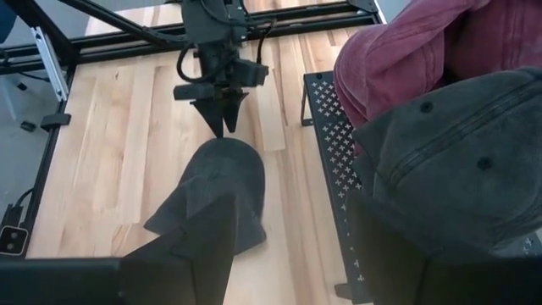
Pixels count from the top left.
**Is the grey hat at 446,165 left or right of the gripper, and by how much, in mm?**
It comes to 128mm to the right.

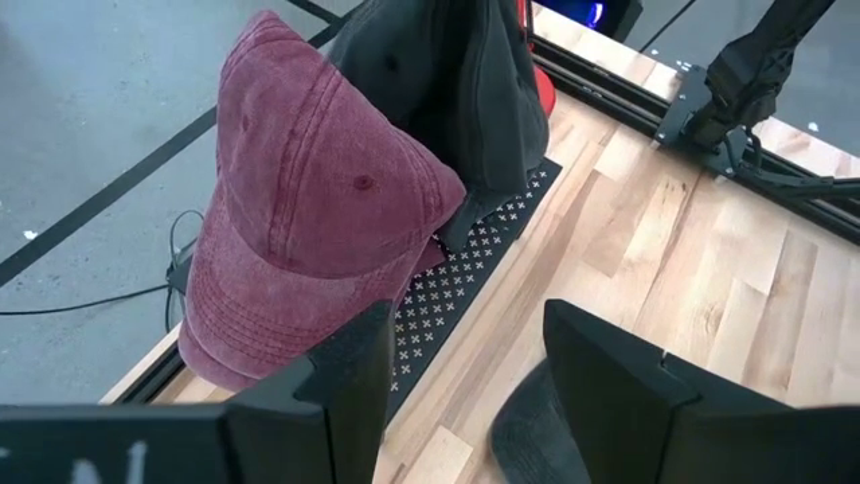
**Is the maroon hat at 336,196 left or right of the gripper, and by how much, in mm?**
It comes to 57mm to the left.

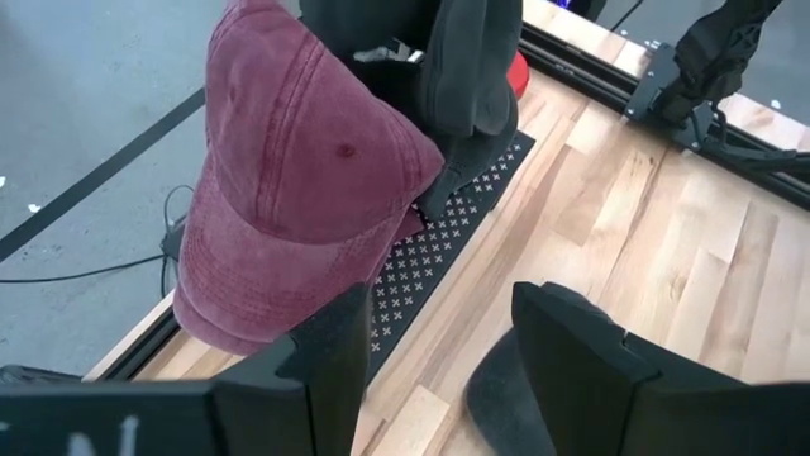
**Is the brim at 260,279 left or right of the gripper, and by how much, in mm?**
It comes to 105mm to the left.

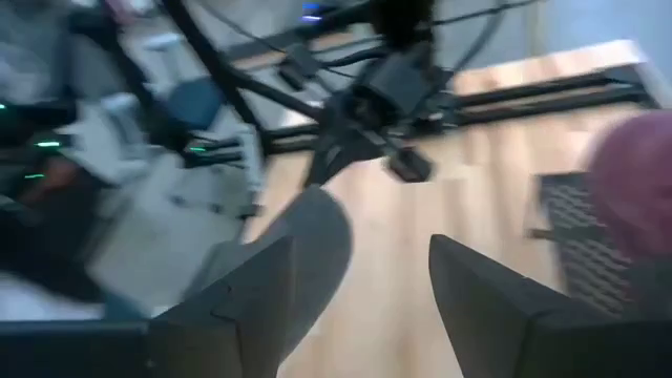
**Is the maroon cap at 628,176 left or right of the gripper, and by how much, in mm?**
It comes to 246mm to the right.

